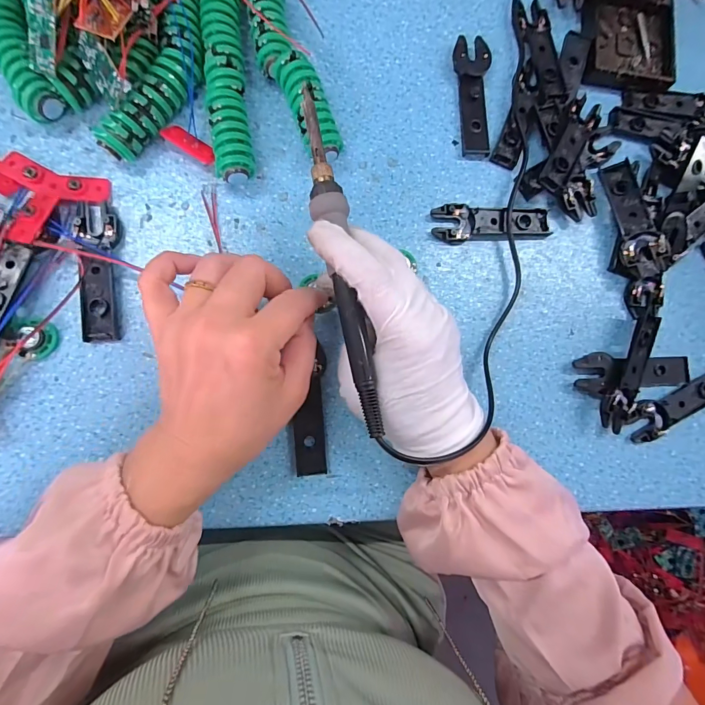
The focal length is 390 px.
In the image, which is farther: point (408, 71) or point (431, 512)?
point (408, 71)

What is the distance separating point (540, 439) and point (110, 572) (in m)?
0.274

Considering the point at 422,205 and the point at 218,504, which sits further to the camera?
the point at 422,205

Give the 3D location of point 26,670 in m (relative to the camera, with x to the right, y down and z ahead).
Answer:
(-0.149, 0.145, 0.176)

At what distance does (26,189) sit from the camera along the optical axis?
256mm

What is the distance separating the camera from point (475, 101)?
29.7cm

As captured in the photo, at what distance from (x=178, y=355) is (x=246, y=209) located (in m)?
0.131

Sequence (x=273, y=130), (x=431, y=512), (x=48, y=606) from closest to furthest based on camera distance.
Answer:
(x=48, y=606)
(x=431, y=512)
(x=273, y=130)

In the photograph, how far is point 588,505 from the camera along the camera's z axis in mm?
281

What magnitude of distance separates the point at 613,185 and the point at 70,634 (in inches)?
17.22

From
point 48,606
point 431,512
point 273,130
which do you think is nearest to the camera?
point 48,606

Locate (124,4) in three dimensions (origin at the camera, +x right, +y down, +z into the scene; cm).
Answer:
(-13.9, -21.4, 23.7)

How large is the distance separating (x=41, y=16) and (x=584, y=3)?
0.391m

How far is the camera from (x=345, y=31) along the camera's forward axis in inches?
11.68

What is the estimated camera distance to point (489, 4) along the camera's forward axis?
0.313 meters

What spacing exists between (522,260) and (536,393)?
0.101 meters

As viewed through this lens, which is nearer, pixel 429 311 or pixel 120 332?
pixel 429 311

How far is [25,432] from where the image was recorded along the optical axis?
0.243 metres

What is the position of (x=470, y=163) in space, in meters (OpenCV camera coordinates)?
(0.091, -0.146, 0.298)

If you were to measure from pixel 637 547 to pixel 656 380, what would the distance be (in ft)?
1.440

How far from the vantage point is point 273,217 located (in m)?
0.276

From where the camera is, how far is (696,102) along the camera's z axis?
0.317 m

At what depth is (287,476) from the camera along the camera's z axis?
26.0cm
